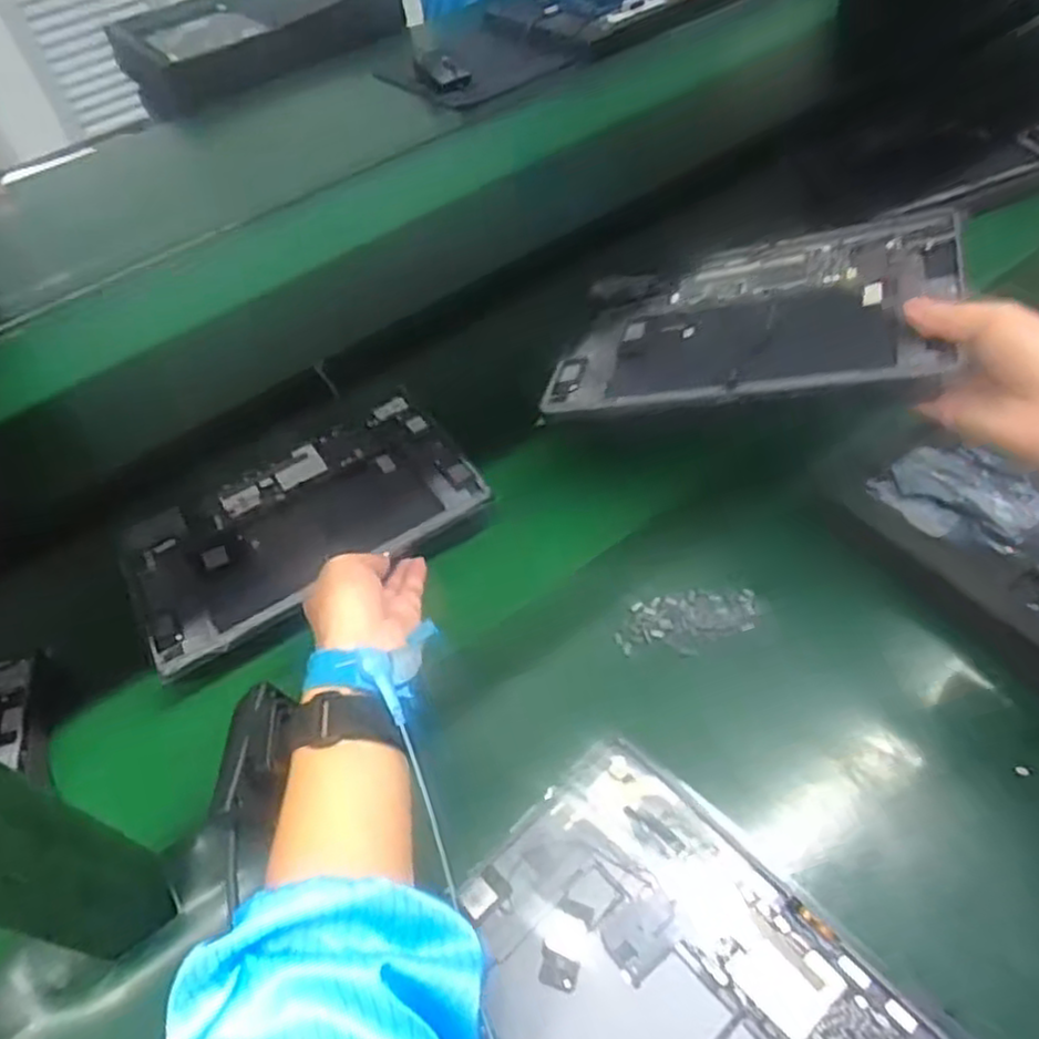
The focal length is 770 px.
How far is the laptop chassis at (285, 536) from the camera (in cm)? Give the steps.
Edge pixels: (134, 614), (456, 445)
Physical span ≈ 27.3 cm
Apparent span = sqrt((456 - 134)^2 + (614 - 445)^2) = 364 px
Depth = focal length * physical span / apparent span = 770 * 27.3 / 364 = 57.8 cm
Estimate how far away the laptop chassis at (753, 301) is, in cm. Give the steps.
Edge pixels: (587, 334), (967, 291)
Physical span ≈ 25.9 cm
Apparent span = sqrt((967 - 587)^2 + (334 - 291)^2) = 382 px
Depth = focal length * physical span / apparent span = 770 * 25.9 / 382 = 52.2 cm
